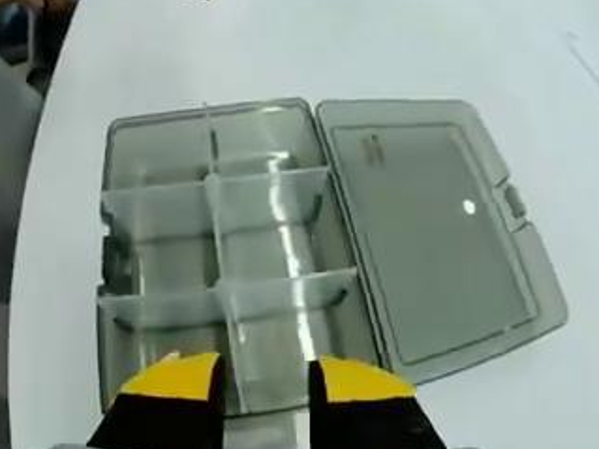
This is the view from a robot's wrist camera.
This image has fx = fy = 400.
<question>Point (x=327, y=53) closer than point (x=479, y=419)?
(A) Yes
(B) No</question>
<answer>B</answer>
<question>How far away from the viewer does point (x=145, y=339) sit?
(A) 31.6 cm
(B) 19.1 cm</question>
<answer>B</answer>
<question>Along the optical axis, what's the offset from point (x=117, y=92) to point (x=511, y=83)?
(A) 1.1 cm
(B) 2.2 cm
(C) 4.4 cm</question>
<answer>C</answer>
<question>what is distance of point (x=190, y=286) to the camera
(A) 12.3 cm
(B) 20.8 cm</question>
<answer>B</answer>
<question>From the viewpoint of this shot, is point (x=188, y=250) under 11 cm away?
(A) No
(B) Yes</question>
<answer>A</answer>
